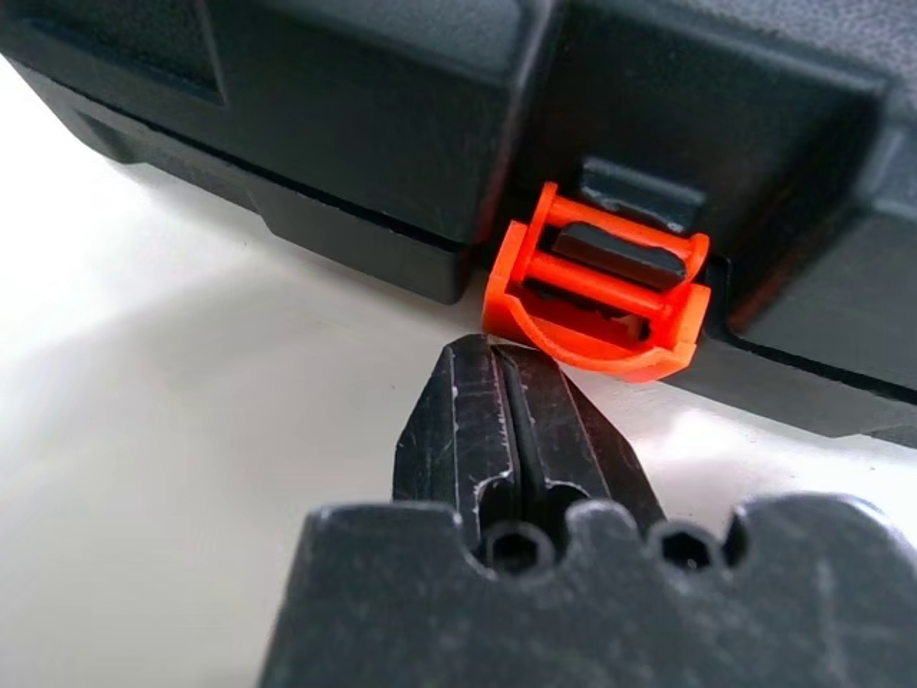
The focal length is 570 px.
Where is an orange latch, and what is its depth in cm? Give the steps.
Position in the image: (593, 287)
Endpoints: (500, 252), (700, 321)
Size in pixels = √((700 - 500)² + (321 - 252)²) = 212 px
True size ≈ 2.8 cm
Distance from the camera = focal length · true size / size in pixels = 570 · 2.8 / 212 = 7.5 cm
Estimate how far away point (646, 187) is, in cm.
7.4
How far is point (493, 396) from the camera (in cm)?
7.5
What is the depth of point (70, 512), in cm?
9.9
